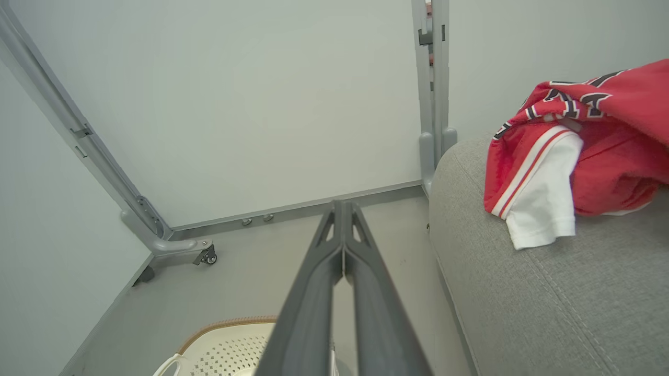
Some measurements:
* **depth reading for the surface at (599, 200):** 20 cm
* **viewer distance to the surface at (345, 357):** 49 cm
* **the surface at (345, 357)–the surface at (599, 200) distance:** 47 cm
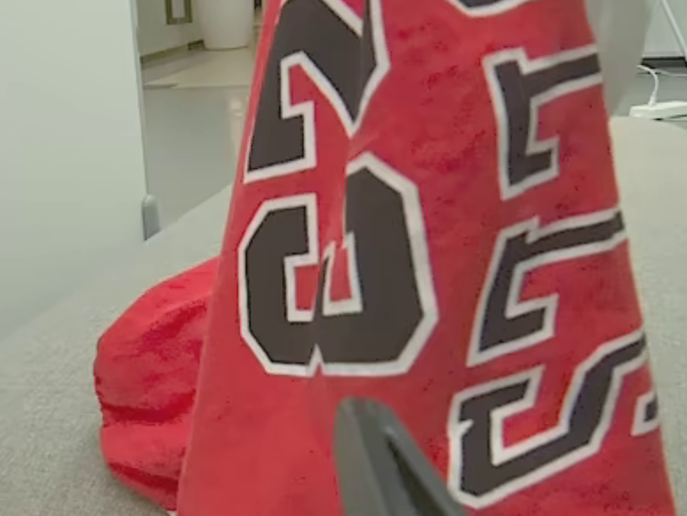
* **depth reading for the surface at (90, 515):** 36 cm
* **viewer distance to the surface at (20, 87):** 98 cm
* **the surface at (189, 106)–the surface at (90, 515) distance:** 342 cm
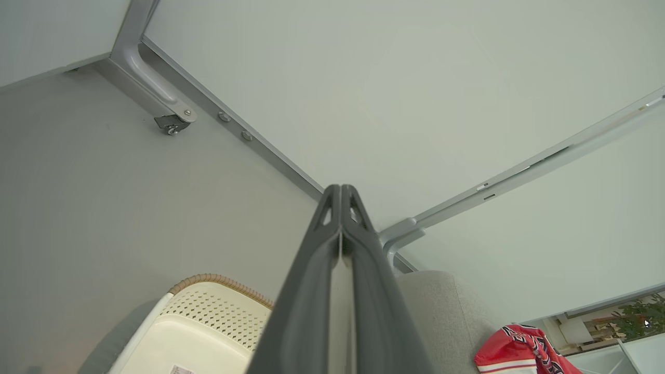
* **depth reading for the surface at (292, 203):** 79 cm
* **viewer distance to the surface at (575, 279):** 98 cm
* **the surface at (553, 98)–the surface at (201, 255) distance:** 87 cm
